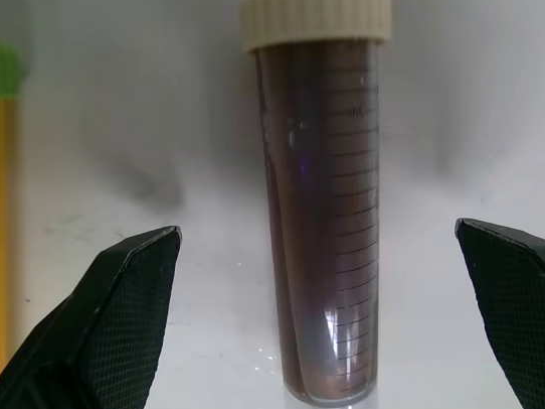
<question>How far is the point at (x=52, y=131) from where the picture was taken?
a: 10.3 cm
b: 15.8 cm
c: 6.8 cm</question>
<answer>a: 10.3 cm</answer>
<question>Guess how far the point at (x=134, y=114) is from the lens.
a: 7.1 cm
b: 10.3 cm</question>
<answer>b: 10.3 cm</answer>
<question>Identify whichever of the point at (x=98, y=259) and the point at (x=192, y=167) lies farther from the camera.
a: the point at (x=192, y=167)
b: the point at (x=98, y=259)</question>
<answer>a: the point at (x=192, y=167)</answer>
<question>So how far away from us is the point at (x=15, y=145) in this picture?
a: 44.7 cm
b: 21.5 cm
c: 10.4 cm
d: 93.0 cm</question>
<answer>c: 10.4 cm</answer>
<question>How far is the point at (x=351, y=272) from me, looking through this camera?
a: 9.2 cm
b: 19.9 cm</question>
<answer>a: 9.2 cm</answer>
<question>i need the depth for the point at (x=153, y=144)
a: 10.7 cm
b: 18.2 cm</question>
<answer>a: 10.7 cm</answer>
